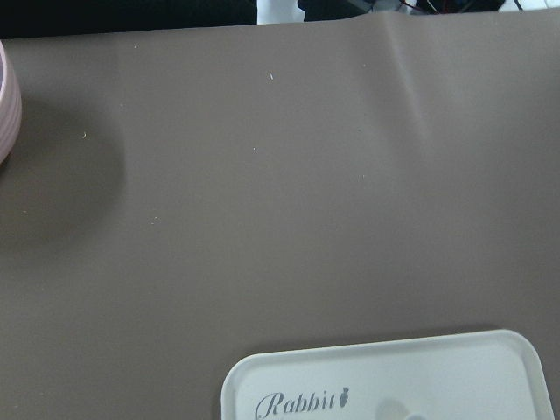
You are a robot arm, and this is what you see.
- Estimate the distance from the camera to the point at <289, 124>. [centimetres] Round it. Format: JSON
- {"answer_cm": 46}
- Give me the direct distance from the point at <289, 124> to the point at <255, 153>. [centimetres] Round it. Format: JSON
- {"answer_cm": 5}
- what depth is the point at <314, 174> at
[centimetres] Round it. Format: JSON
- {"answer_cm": 44}
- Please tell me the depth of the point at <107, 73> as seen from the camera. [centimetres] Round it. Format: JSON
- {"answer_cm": 46}
